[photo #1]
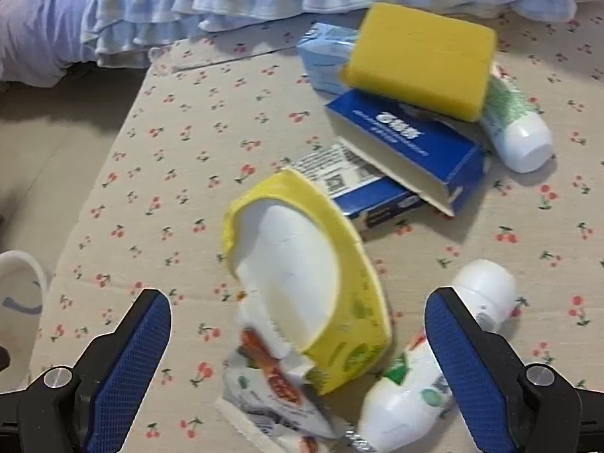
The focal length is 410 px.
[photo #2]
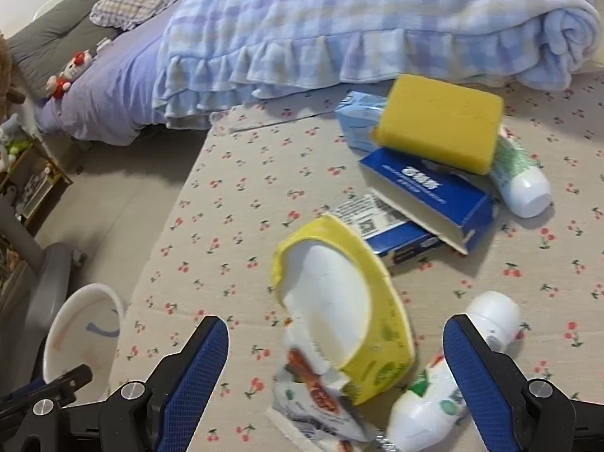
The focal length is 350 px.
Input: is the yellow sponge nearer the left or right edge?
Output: right
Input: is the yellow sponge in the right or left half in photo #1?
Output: right
